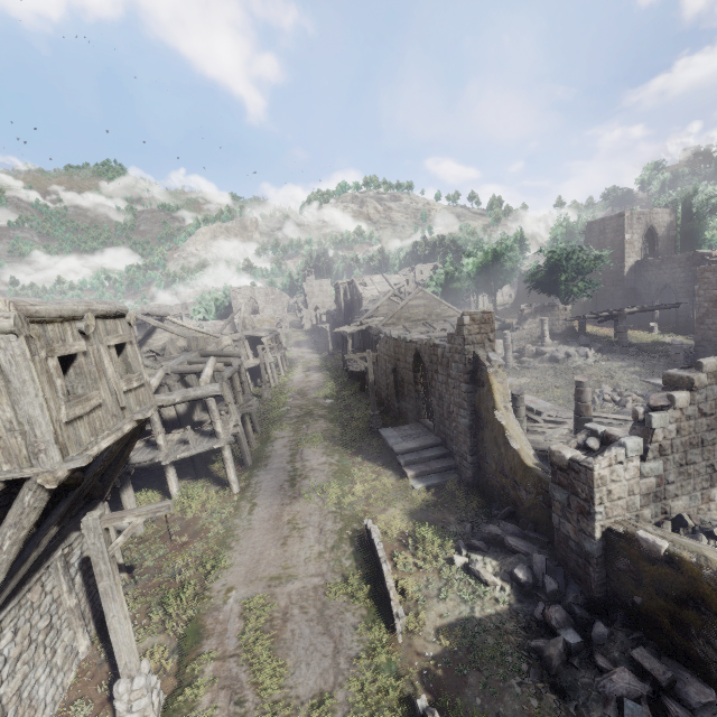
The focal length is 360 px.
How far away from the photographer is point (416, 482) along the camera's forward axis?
14.8 meters

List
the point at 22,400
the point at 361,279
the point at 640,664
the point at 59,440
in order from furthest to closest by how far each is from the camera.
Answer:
the point at 361,279 → the point at 640,664 → the point at 59,440 → the point at 22,400

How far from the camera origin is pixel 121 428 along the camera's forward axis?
8656 millimetres

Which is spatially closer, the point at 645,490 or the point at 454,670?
the point at 454,670

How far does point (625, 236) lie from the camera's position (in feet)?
107

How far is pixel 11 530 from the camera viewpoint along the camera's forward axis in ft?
20.5

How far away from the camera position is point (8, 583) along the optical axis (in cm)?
691

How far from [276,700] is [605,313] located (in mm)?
29337

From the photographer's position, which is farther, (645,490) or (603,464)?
(645,490)

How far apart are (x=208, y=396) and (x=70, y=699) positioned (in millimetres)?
9483

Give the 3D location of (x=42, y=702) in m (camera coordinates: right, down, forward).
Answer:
(-6.79, 7.39, 7.70)

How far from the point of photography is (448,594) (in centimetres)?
970

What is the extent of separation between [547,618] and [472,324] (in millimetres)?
8701

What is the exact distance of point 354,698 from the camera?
24.4 ft

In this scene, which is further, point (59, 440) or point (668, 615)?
point (668, 615)

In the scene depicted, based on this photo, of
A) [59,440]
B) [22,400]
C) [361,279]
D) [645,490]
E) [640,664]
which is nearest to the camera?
[22,400]

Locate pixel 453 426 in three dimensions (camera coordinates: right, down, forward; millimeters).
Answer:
(3936, 2818, 14906)

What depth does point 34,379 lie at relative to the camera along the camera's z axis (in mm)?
6172

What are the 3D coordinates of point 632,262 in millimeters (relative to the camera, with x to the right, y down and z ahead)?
(25501, -8917, 33375)

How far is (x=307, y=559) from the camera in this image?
37.0 feet

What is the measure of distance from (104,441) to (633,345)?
33404mm

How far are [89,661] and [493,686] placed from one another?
9766mm

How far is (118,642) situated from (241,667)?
9.08ft
